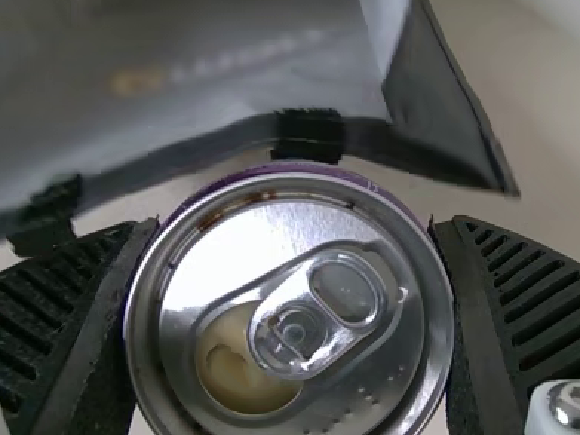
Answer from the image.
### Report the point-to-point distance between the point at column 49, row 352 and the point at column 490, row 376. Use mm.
61 mm.

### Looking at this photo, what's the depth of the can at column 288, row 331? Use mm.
96 mm.

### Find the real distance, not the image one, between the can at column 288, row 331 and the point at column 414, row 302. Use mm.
21 mm.

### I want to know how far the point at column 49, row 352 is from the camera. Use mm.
85 mm.

